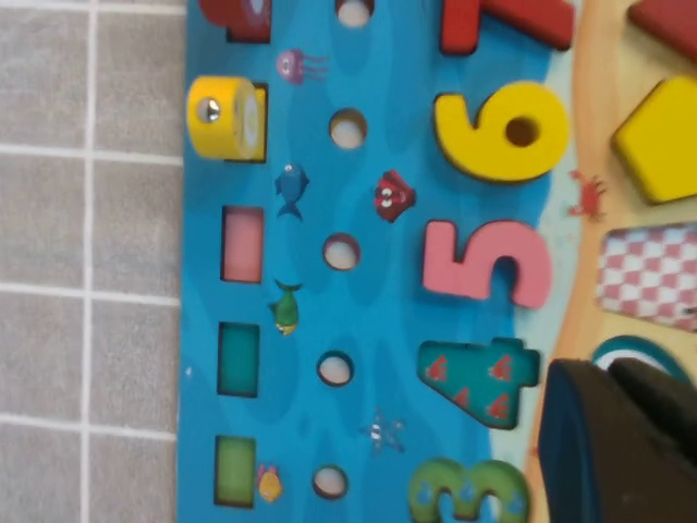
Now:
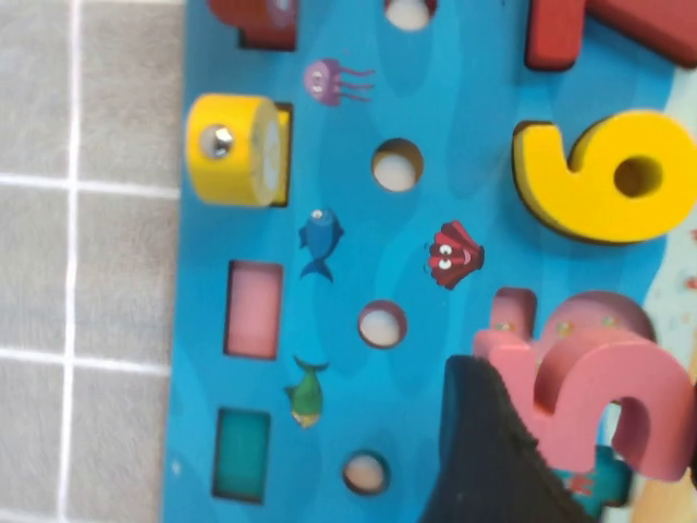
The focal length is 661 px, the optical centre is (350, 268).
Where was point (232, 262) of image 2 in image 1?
[225, 207]
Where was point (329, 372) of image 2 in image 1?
[302, 290]
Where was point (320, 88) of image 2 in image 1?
[288, 71]
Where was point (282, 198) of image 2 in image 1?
[261, 156]
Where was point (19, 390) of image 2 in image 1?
[52, 321]
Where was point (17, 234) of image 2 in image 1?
[48, 194]
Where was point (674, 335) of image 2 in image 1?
[562, 250]
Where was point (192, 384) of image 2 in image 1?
[195, 305]
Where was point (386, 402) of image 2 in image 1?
[346, 312]
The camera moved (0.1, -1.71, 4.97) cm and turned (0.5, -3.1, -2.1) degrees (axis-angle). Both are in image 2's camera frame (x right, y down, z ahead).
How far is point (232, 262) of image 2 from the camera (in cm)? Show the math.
In image 1: (225, 207)
Lens distortion: small
Corrected for the turn = (225, 207) rotated by (-0.5, 3.1, 2.1) degrees = (264, 209)
Shift in y = 209 - 262 = -53 px
Pixels from centre = 209 - 268 = -59 px
Depth = (focal length × move down - pixels from centre × move ahead) / shift = (661 × (-1.71) - (-59) × 4.97) / (-53) = (-1130.31 - (-293.23)) / (-53) = -837.08 / (-53) = 15.8 cm
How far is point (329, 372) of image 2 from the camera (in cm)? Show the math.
In image 1: (302, 290)
Lens distortion: small
Corrected for the turn = (302, 290) rotated by (-0.5, 3.1, 2.1) degrees = (337, 295)
Shift in y = 295 - 372 = -77 px
Pixels from centre = 295 - 268 = 27 px
Depth = (focal length × move down - pixels from centre × move ahead) / shift = (661 × (-1.71) - 27 × 4.97) / (-77) = (-1130.31 - 134.19) / (-77) = -1264.5 / (-77) = 16.4 cm
